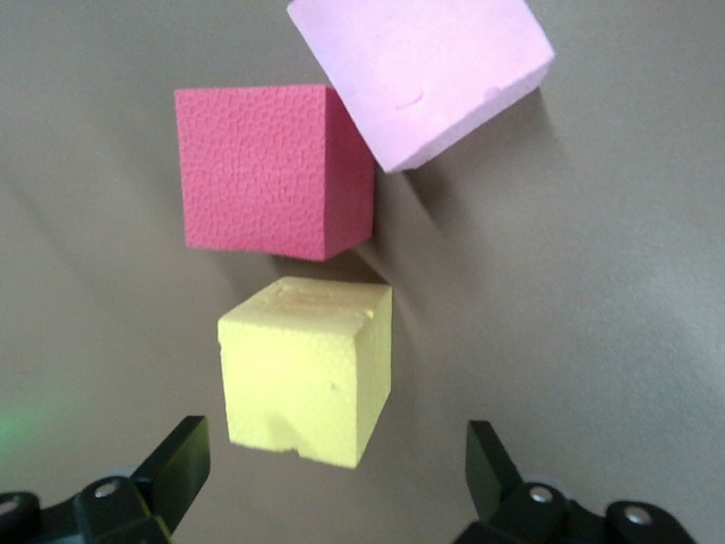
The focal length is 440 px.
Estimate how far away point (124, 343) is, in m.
0.28
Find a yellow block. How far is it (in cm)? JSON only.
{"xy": [306, 346], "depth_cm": 16.7}
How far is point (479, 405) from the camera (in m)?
0.22
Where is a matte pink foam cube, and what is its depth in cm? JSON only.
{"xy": [278, 163], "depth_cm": 15.4}
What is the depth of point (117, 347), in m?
0.28
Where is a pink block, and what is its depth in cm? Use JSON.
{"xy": [421, 70], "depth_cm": 13.3}
